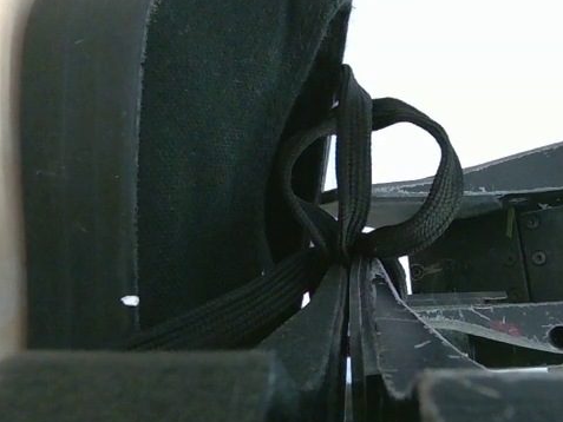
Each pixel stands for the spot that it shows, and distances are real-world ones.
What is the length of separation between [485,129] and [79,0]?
65.3cm

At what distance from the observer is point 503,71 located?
0.643 metres

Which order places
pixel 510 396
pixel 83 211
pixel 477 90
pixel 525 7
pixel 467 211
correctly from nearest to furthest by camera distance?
pixel 510 396 < pixel 83 211 < pixel 467 211 < pixel 525 7 < pixel 477 90

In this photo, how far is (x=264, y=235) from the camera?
132 mm

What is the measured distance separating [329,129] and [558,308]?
101 millimetres

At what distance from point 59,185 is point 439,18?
0.619 meters

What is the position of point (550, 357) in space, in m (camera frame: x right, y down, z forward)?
(0.099, 0.054, 0.175)

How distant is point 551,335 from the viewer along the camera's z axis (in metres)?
0.164

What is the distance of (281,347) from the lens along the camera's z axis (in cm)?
8.7

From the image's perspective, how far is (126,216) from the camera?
0.386 feet

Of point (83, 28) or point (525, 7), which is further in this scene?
point (525, 7)

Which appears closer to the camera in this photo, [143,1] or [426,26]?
[143,1]

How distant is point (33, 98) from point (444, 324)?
5.20 inches

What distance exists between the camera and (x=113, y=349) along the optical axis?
0.118 metres

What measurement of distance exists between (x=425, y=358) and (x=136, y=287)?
67 millimetres

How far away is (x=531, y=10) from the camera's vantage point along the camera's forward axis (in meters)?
0.601

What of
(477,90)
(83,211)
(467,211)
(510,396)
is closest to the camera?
(510,396)

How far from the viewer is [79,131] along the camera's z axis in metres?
0.119

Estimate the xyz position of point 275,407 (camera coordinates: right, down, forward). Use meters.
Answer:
(0.000, 0.013, 0.034)

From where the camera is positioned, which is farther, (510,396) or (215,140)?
(215,140)

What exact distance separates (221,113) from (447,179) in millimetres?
66

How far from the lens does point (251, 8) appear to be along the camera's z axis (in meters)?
0.127

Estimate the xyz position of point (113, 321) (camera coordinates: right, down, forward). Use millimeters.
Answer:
(-36, 24, 119)
